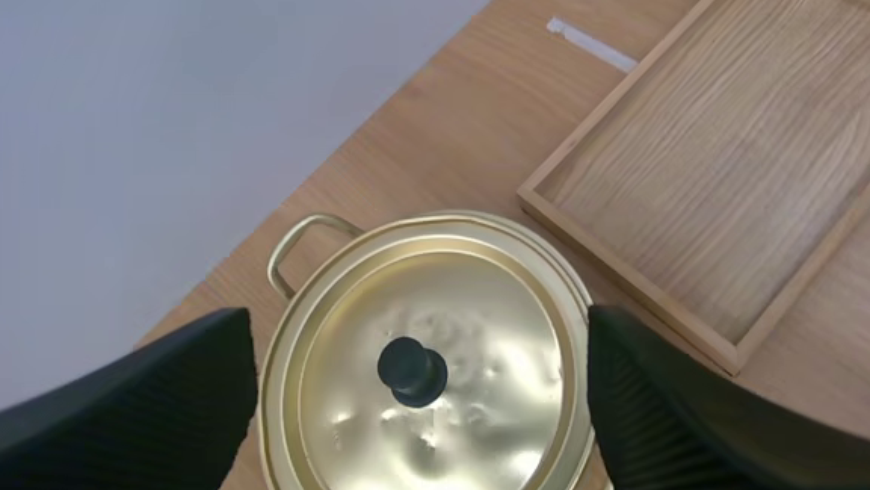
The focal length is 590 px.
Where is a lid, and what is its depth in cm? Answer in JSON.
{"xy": [426, 415], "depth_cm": 26.8}
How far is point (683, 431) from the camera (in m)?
0.072
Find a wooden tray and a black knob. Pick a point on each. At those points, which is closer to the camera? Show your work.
Wooden tray: at (731, 162), depth ≈ 35.9 cm
Black knob: at (413, 369), depth ≈ 25.7 cm
Compare the depths: 25.7 < 35.9
Answer: black knob
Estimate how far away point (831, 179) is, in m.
0.340
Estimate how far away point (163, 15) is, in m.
0.298
